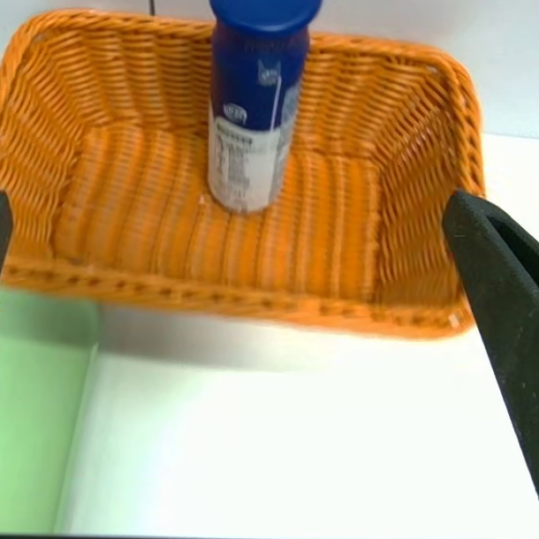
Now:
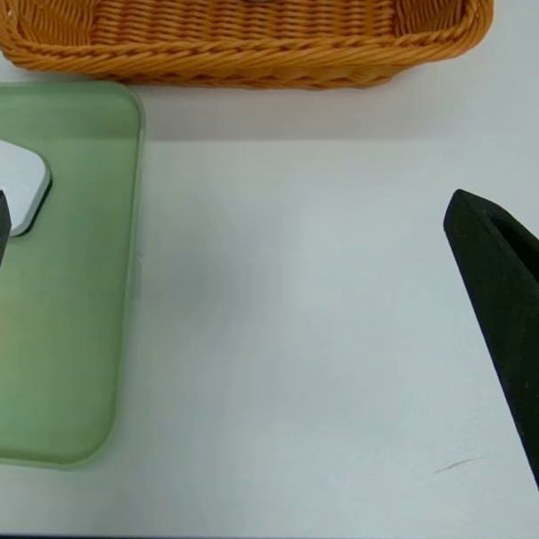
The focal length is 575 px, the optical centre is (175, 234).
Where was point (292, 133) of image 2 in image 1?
[263, 367]
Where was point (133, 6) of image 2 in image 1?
[104, 195]
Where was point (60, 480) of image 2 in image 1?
out of view
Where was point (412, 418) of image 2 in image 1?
out of view
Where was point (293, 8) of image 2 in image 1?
[274, 224]
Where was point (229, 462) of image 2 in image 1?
out of view
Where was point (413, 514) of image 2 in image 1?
out of view
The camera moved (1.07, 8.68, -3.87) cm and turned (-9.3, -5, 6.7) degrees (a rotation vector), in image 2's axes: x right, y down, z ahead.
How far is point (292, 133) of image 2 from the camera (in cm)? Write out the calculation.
Same point in image 1: (263, 367)
Lens distortion: small
With the camera's turn undone = (263, 367) rotated by (9.3, 5, -6.7) degrees = (322, 259)
Disparity in y = 259 - 133 = 126 px
Pixels from centre = 259 - 234 = 25 px
Depth = (focal length * move down - pixels from centre * move ahead) / disparity = (575 * 8.68 - 25 * (-3.87)) / 126 = (4991 - (-96.75)) / 126 = 5087.75 / 126 = 40.4 cm
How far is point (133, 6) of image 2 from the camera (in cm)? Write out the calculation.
Same point in image 1: (104, 195)
Lens distortion: small
With the camera's turn undone = (104, 195) rotated by (9.3, 5, -6.7) degrees = (144, 106)
Disparity in y = 106 - 6 = 100 px
Pixels from centre = 106 - 234 = -128 px
Depth = (focal length * move down - pixels from centre * move ahead) / disparity = (575 * 8.68 - (-128) * (-3.87)) / 100 = (4991 - 495.36) / 100 = 4495.64 / 100 = 45.0 cm
